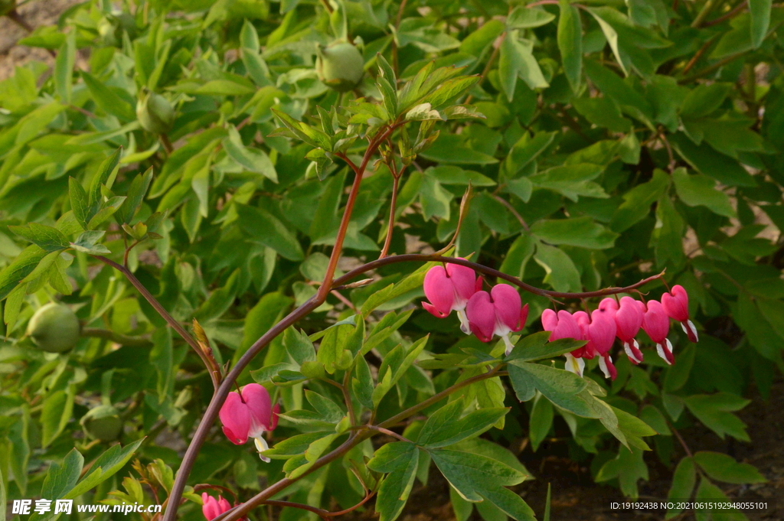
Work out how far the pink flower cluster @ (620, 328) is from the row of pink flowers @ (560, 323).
2.7 centimetres.
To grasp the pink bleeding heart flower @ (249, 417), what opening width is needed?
2.2 centimetres.
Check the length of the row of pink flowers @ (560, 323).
10.2 centimetres.
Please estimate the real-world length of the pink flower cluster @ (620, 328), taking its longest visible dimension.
5.2 centimetres.
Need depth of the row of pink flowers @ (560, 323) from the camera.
39.1 centimetres.
